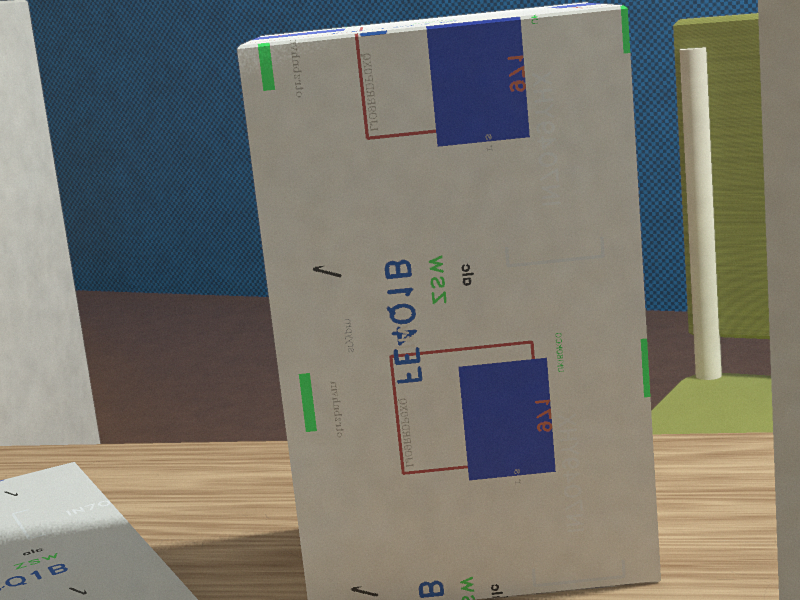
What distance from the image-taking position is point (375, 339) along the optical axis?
349 millimetres

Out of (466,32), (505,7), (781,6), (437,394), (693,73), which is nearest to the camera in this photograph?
(781,6)

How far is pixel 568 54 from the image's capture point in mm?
332

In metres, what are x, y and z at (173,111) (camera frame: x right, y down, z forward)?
(-0.715, -0.595, 4.117)

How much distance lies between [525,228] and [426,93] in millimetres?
44

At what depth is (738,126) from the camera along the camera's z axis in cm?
136.2

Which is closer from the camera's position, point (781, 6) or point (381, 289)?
point (781, 6)

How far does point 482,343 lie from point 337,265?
4.4 centimetres

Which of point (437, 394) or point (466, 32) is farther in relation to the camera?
point (437, 394)

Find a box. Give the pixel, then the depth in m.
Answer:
(458, 302), 0.347 m

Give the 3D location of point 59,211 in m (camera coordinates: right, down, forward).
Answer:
(-0.618, -0.161, 2.367)

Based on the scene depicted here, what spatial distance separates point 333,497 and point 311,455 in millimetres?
14

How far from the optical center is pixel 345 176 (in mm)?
338

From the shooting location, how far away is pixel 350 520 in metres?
0.36

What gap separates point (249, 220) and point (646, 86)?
135.8 centimetres

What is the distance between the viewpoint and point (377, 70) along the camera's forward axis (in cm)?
33.2

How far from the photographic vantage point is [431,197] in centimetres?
34.0

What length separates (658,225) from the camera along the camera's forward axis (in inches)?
134.99
